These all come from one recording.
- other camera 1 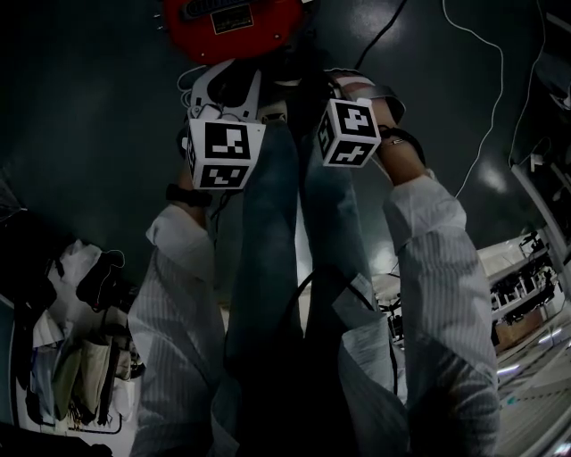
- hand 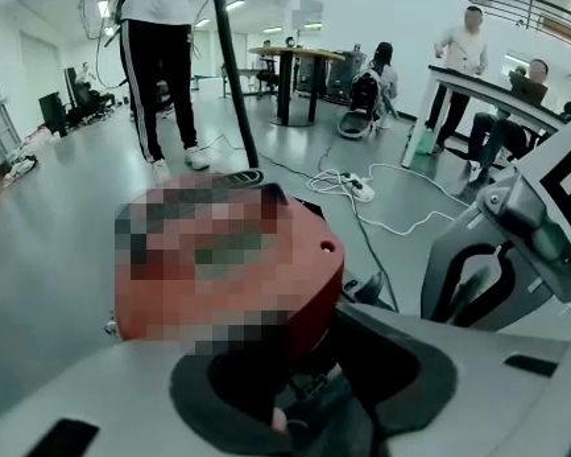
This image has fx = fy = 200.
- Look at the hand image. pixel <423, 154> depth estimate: 1.68 m
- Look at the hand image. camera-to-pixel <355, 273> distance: 0.66 m
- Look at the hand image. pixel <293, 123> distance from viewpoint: 2.06 m
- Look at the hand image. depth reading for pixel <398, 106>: 3.20 m
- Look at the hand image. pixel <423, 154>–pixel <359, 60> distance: 2.62 m
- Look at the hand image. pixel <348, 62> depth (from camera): 2.88 m
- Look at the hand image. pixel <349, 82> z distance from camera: 3.09 m
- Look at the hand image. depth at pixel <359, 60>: 2.79 m
